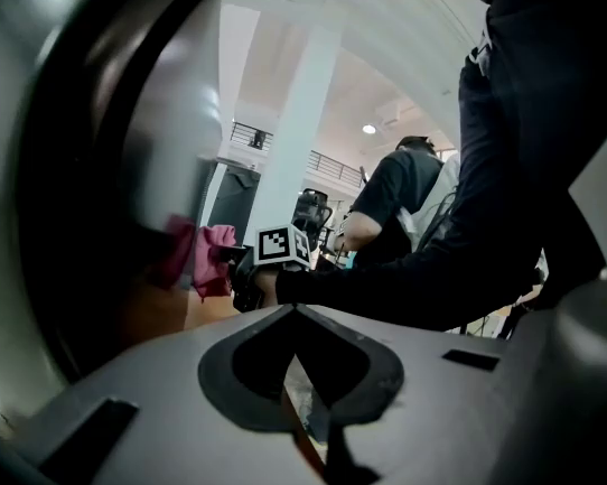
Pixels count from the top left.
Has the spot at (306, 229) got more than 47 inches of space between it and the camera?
Yes.
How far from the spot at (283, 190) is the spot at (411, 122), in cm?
625.1 centimetres.
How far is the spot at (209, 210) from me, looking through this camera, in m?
1.156 metres.
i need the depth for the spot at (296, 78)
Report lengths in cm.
70.6 centimetres.
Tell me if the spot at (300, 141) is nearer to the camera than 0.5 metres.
No.
